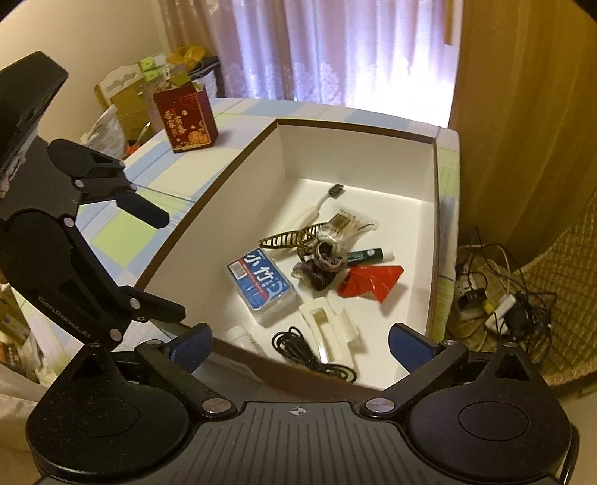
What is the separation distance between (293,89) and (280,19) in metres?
0.466

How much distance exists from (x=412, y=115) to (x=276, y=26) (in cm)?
92.2

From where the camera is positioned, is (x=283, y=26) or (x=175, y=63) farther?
(x=175, y=63)

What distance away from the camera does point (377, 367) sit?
273 mm

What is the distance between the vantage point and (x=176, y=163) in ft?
1.900

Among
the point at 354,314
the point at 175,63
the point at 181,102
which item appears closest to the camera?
the point at 354,314

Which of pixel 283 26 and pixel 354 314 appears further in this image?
pixel 283 26

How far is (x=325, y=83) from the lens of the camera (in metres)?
1.393

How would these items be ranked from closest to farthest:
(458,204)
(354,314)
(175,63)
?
1. (354,314)
2. (458,204)
3. (175,63)

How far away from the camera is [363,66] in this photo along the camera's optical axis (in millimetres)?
1235

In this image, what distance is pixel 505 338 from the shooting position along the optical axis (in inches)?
21.08

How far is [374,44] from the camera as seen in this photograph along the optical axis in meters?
1.101

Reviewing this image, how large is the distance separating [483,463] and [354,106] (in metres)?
1.747

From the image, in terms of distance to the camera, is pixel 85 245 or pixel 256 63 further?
pixel 256 63

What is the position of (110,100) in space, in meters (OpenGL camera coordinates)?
(-1.012, 0.861, -1.084)

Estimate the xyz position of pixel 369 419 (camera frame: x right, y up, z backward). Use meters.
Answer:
(0.016, -0.036, -0.054)

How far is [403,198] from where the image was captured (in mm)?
428

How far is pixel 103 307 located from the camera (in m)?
0.129

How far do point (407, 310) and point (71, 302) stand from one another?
0.319m

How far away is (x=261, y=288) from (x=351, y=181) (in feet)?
0.807

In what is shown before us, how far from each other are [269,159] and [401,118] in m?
0.420

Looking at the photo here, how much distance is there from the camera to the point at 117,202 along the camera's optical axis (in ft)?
0.625

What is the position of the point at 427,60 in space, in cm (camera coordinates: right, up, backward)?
(65.5, 99.5, -103.0)
